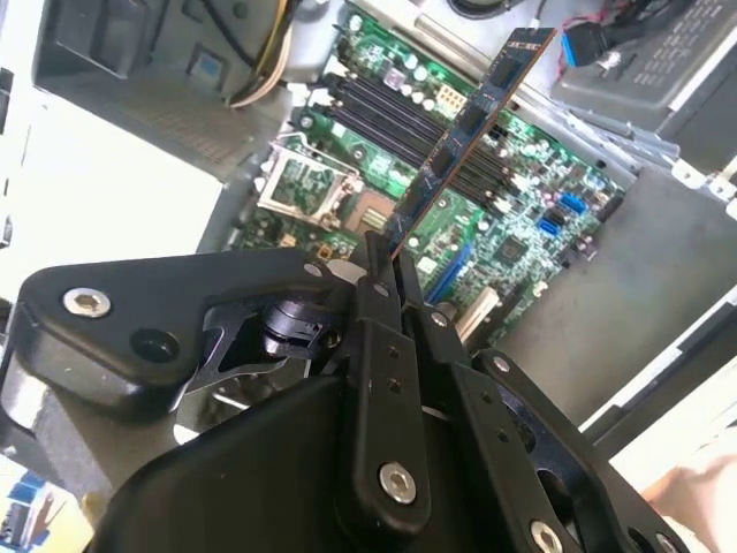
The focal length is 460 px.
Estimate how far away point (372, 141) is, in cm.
32.8
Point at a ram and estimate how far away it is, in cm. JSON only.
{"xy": [466, 138], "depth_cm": 14.4}
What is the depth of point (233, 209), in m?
0.310
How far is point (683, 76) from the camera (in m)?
0.201
